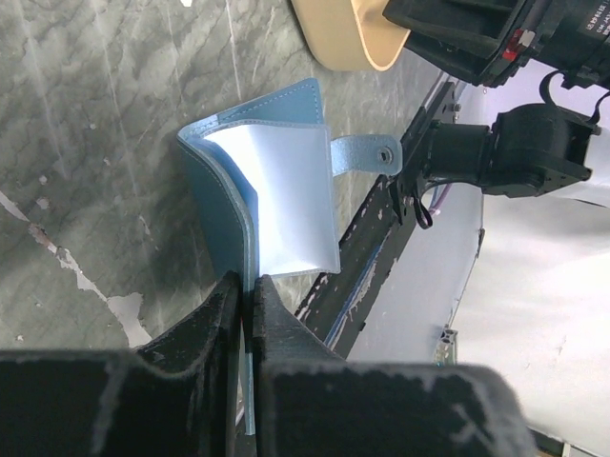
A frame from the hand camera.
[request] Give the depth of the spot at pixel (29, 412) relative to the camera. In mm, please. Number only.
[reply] 30
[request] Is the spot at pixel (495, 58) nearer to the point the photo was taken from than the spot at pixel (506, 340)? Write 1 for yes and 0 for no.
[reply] 1
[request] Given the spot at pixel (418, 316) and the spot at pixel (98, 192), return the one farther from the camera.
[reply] spot at pixel (418, 316)
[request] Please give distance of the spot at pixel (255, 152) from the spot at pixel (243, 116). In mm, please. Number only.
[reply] 24
